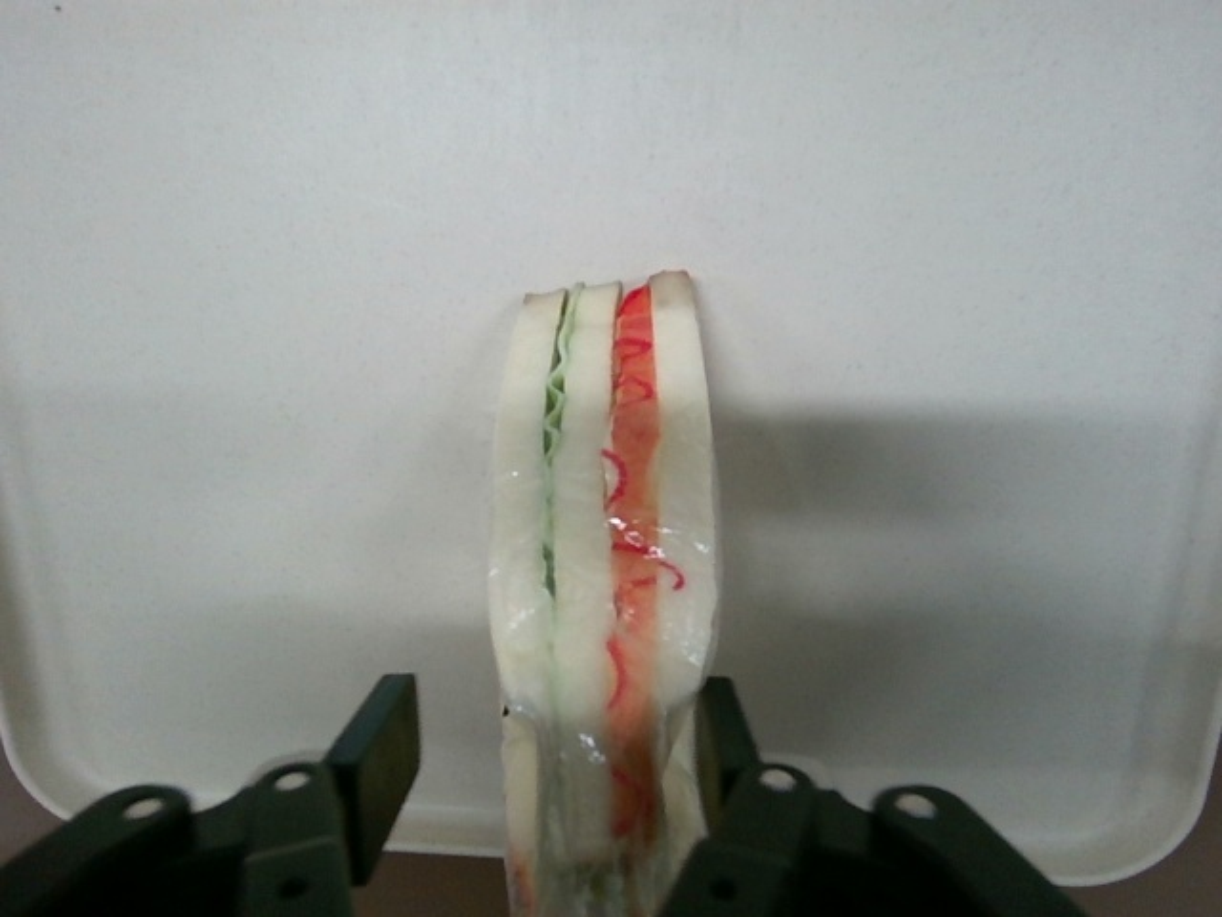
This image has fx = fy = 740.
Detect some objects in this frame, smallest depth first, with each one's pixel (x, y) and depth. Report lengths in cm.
1. wrapped sandwich: [604, 566], 15.4 cm
2. white plastic tray: [264, 268], 20.8 cm

